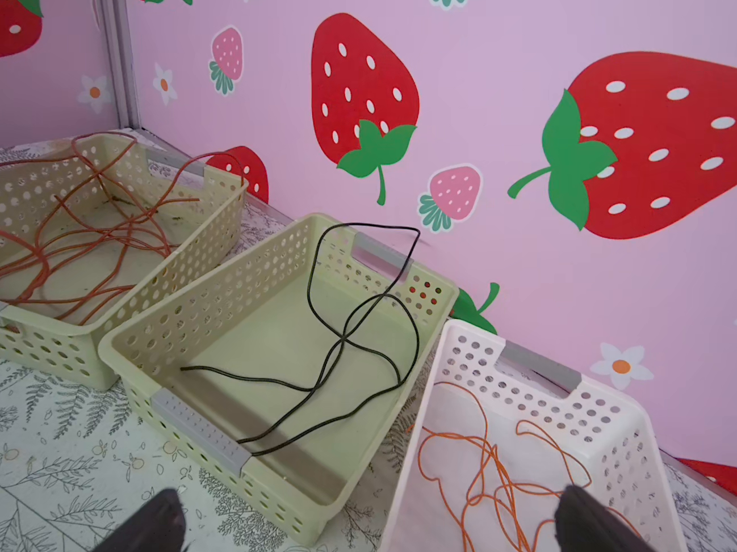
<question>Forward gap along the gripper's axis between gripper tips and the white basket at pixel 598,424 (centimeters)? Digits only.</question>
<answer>23.1</answer>
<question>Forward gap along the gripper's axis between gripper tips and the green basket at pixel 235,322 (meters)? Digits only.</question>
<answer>0.304</answer>
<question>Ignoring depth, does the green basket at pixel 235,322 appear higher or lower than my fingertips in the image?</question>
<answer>higher</answer>
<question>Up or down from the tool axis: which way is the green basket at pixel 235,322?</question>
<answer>down</answer>
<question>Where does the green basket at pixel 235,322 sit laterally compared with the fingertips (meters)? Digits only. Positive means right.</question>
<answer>-0.146</answer>
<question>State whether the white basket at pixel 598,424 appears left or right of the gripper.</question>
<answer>right</answer>
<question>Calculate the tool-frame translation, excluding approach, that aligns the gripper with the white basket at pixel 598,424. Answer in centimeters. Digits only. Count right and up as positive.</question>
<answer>(23.9, -20.3)</answer>
